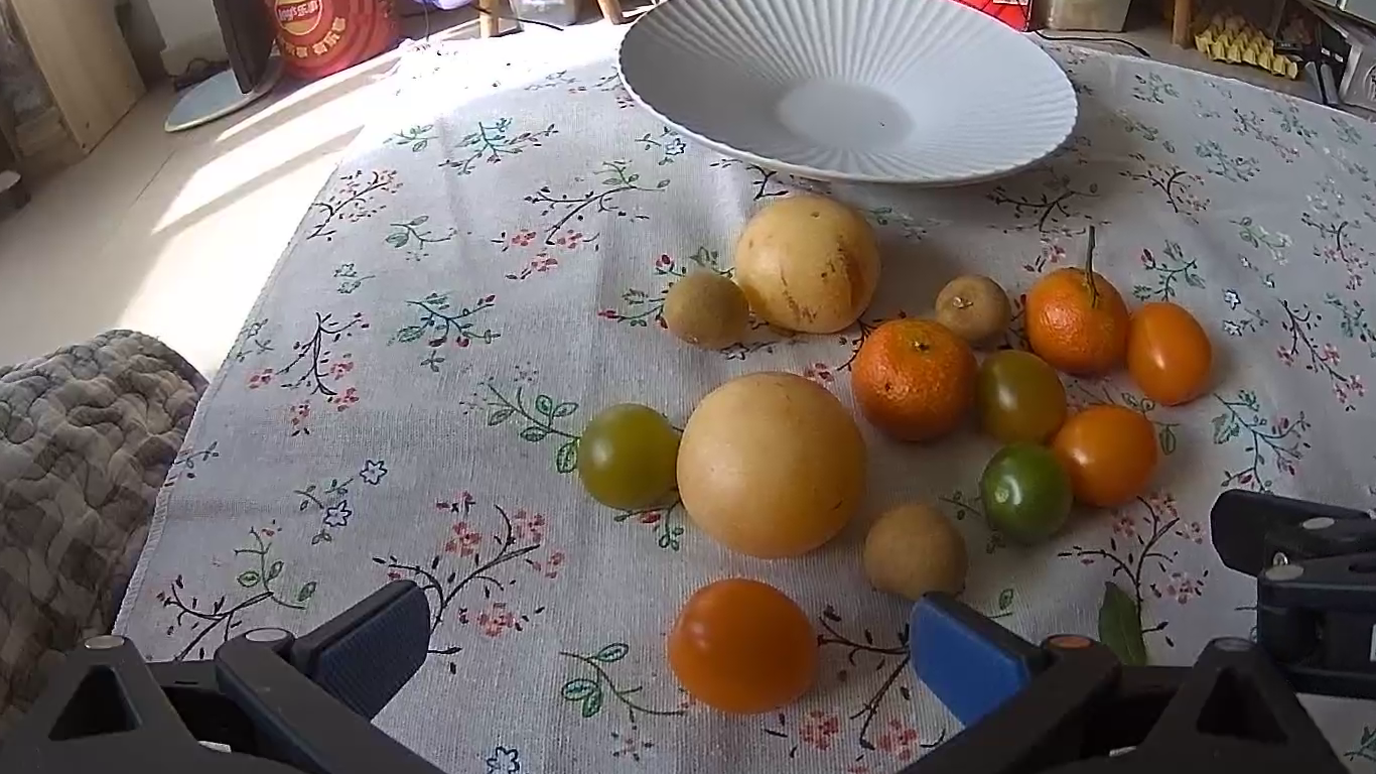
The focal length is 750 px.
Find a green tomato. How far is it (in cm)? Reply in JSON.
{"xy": [629, 445], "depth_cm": 19.8}
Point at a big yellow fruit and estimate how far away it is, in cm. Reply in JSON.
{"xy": [774, 455], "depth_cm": 18.0}
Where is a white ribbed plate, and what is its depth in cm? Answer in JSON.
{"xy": [830, 78], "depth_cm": 34.6}
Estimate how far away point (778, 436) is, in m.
0.181
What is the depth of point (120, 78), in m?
1.252
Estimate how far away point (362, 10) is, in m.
1.113
